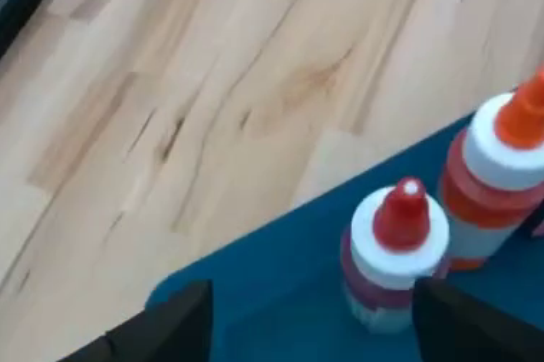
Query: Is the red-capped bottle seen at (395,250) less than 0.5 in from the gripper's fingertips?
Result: No.
